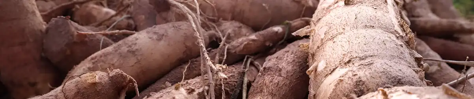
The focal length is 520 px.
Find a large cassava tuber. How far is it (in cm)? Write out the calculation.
Position in the image: (146, 53)
Opposite edges: (67, 75), (204, 36)
Apparent size = sqrt((204 - 67)^2 + (75 - 36)^2) = 142 px
Physical size ≈ 22.7 cm
Depth = focal length * physical size / apparent size = 520 * 22.7 / 142 = 83.1 cm
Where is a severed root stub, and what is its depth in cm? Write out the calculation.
Position in the image: (70, 44)
Opposite edges: (43, 40), (111, 44)
Apparent size = sqrt((111 - 43)^2 + (44 - 40)^2) = 68 px
Physical size ≈ 11.1 cm
Depth = focal length * physical size / apparent size = 520 * 11.1 / 68 = 84.9 cm
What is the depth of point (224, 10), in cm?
102.6
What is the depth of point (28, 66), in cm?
86.1
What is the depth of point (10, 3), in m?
0.834
